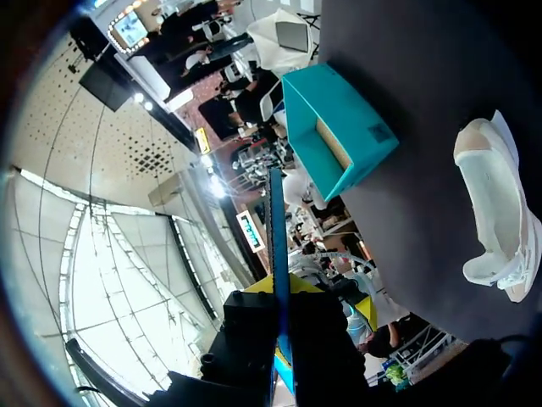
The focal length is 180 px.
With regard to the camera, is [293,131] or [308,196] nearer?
[293,131]

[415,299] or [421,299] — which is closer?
[421,299]

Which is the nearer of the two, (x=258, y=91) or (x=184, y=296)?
(x=258, y=91)

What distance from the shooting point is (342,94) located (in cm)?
33.7

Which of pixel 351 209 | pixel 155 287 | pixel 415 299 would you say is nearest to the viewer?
pixel 415 299

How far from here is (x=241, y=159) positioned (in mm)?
4827

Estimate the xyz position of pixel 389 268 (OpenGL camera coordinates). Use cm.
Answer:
(47.7, -26.9, -67.3)

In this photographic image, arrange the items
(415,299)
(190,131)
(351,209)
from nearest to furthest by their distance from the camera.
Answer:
1. (415,299)
2. (351,209)
3. (190,131)

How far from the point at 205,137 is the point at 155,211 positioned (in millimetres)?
3183

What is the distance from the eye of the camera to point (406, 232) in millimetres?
451

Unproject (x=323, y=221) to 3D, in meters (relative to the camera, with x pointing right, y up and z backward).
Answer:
(0.620, -0.204, -2.746)

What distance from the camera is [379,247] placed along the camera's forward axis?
693mm

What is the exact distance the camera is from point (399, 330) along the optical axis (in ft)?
4.088

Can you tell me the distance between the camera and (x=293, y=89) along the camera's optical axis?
425 millimetres

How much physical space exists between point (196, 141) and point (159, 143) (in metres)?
1.433

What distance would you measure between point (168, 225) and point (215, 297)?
10.129 feet

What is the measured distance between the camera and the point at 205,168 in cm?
628.8

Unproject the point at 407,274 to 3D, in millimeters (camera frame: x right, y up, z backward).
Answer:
(465, -245, -516)

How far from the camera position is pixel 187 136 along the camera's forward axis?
5.628 metres

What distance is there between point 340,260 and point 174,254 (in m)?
5.260

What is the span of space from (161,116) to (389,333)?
25.868 feet

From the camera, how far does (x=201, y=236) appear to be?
6073 millimetres

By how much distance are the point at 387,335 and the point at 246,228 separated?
686.3cm
